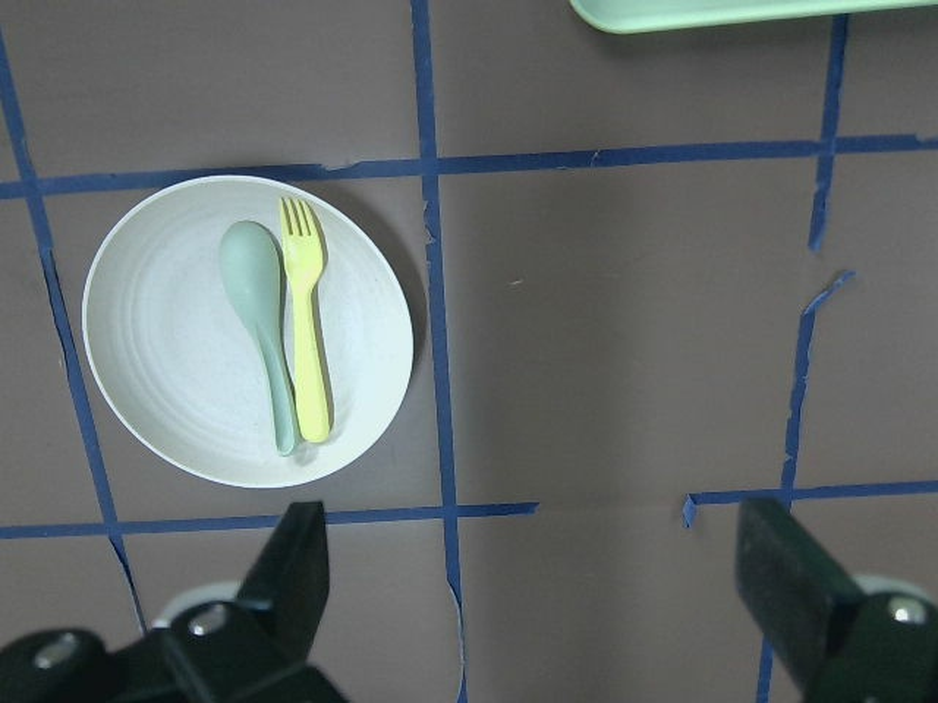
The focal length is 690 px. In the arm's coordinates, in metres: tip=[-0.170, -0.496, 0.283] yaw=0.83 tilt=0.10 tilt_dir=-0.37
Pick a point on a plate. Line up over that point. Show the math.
Plate: pixel (178, 369)
Going straight down, the gripper lands at: (492, 277)
Error right in the image ≈ -0.205 m
Error up in the image ≈ -0.056 m
Image right, in the arm's axes = (cos(yaw), sin(yaw)) = (cos(0.83), sin(0.83)) = (0.675, 0.738)
Image up, in the arm's axes = (-sin(yaw), cos(yaw)) = (-0.738, 0.675)
Move = error right * image right + error up * image up = -0.205 * (0.675, 0.738) + (-0.056) * (-0.738, 0.675) = (-0.097, -0.189) m
Target = tip + move = (-0.170, -0.496) + (-0.097, -0.189) = (-0.267, -0.685) m
Distance to move = sqrt((-0.097)^2 + (-0.189)^2) = 0.212 m
Already lined up (within 0.02 m)? 0.212 >= 0.02, so no
